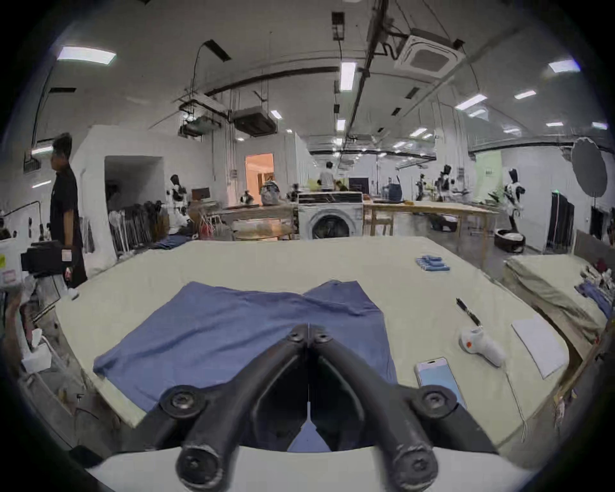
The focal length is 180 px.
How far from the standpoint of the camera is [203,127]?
14.974 ft

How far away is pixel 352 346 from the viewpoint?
13.19 inches

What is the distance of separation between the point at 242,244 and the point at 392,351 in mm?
1066

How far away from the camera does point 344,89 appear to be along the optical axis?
327.4cm

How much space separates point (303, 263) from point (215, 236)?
387.7cm

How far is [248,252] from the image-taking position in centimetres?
98.6

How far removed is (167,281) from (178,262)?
0.762ft

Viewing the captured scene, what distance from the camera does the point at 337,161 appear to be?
25.723 feet

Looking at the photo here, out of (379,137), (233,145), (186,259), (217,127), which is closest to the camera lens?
(186,259)

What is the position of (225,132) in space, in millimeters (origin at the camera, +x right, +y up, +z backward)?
(-2925, 4054, -5256)

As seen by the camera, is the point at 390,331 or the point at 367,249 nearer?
the point at 390,331

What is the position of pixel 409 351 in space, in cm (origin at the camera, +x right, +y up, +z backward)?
(21.6, -22.2, -30.3)

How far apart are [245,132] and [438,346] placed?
692.1 cm

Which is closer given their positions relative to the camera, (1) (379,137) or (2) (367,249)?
(2) (367,249)

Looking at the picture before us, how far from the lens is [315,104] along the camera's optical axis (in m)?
6.821

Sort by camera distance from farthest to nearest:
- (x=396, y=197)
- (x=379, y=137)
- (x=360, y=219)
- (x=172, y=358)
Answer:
(x=379, y=137) > (x=396, y=197) > (x=360, y=219) > (x=172, y=358)

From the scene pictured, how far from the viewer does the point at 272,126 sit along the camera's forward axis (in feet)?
17.612

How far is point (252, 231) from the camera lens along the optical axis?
2.158 metres

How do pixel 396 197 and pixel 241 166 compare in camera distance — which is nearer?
pixel 396 197

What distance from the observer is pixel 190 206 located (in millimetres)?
4525

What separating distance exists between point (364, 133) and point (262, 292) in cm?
911.5

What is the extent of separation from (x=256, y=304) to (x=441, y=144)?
737.1 cm

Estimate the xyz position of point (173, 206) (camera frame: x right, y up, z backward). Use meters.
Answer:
(-2.962, 0.879, -3.267)
